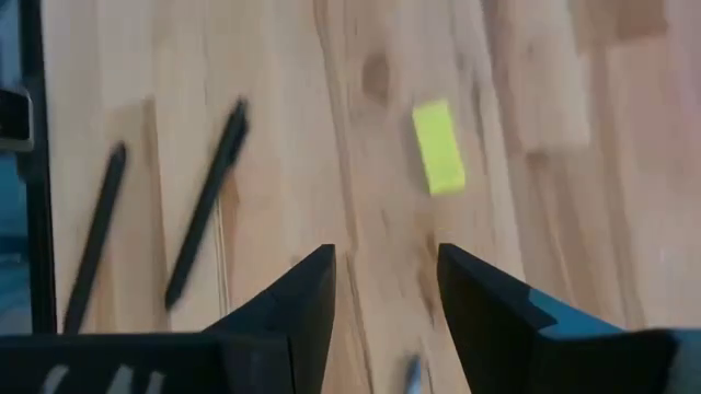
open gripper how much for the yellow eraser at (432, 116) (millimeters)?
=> My estimate is 19 millimeters.
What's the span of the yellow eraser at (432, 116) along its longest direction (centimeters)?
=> It comes to about 5.1 centimeters.
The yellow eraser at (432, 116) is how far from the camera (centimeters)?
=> The depth is 19.9 centimeters.
